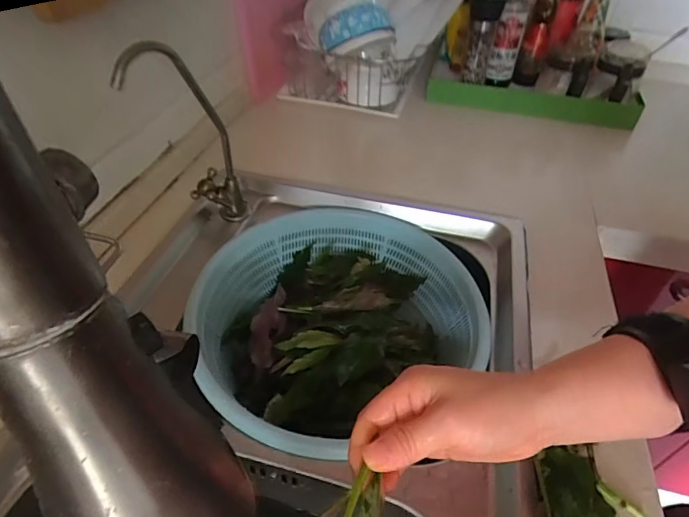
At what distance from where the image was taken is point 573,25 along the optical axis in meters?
0.930

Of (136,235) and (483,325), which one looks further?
(136,235)

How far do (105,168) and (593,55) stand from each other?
866 millimetres

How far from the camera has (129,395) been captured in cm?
10.9

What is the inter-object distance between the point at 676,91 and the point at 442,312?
2.523 feet

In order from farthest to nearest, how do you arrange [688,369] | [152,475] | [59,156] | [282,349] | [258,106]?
[258,106], [282,349], [59,156], [688,369], [152,475]

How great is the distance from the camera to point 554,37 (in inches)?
35.30

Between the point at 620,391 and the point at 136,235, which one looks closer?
the point at 620,391

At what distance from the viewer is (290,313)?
1.733 ft

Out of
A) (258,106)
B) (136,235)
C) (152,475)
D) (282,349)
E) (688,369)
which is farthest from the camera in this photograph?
(258,106)

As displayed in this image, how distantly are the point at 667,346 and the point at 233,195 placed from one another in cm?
48.2

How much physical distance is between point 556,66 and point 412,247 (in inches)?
18.54

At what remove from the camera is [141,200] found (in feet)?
1.906

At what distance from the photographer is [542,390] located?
260mm

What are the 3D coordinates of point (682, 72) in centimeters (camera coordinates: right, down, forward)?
(68.1, -37.4, 90.2)

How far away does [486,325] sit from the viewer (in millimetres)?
504

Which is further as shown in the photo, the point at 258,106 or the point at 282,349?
the point at 258,106

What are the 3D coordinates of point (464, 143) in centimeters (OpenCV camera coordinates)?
(26.8, -25.6, 99.6)

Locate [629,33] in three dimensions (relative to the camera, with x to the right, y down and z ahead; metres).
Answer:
(0.564, -0.444, 0.884)

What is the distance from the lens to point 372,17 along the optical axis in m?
0.711

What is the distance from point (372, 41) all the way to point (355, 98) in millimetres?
139

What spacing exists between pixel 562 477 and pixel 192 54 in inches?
34.98

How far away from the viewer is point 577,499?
324 mm
